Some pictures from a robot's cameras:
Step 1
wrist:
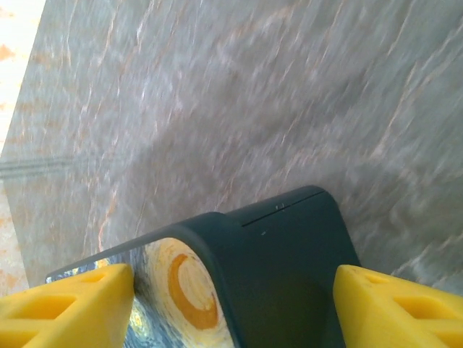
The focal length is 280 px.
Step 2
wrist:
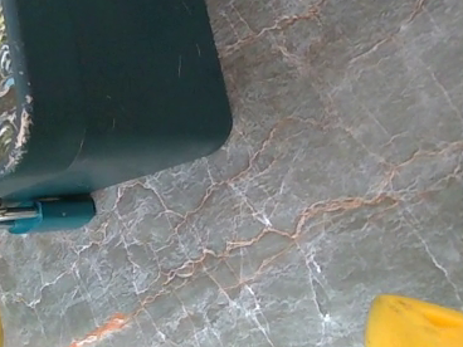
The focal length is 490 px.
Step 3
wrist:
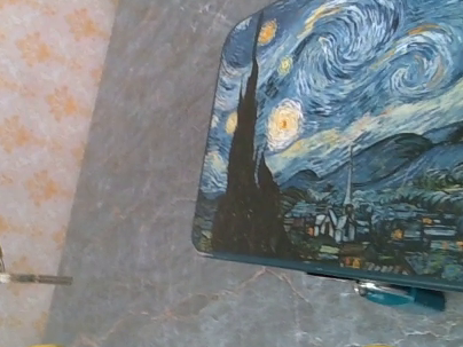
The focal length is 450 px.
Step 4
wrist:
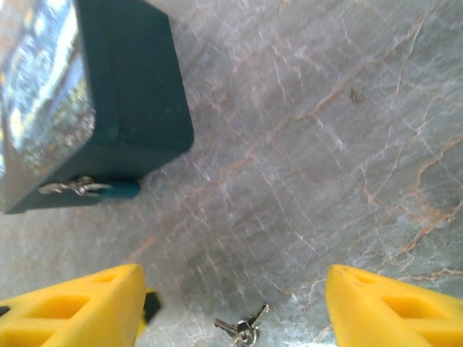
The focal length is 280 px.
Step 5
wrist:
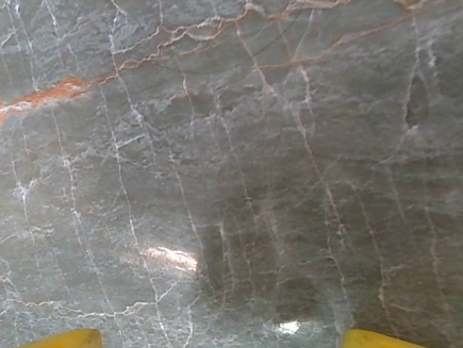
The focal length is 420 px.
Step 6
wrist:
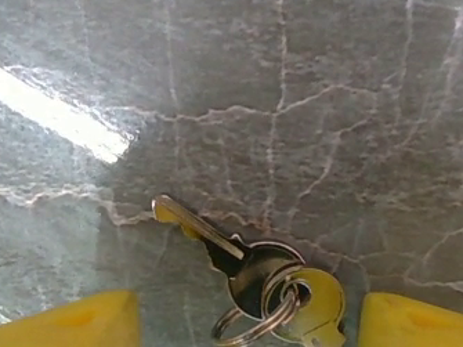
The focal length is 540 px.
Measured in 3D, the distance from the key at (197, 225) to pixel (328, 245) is 2 cm.
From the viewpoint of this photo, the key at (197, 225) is 9 cm away.
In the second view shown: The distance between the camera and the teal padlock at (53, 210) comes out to 18 cm.
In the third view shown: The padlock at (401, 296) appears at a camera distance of 18 cm.
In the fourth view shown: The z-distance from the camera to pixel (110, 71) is 16 cm.
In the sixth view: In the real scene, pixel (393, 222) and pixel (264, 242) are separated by 2 cm, point to point.
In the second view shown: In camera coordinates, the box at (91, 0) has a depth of 11 cm.
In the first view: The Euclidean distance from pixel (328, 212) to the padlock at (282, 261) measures 4 cm.
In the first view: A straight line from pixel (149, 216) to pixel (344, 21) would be 19 cm long.
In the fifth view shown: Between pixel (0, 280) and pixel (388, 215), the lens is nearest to pixel (388, 215).
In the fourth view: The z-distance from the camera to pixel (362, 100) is 13 cm.
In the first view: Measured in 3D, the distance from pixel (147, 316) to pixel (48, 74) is 36 cm.
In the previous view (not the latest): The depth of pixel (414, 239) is 9 cm.
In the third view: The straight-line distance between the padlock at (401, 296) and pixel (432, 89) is 9 cm.
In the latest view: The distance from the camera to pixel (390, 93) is 8 cm.
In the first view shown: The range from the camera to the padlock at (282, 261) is 8 cm.
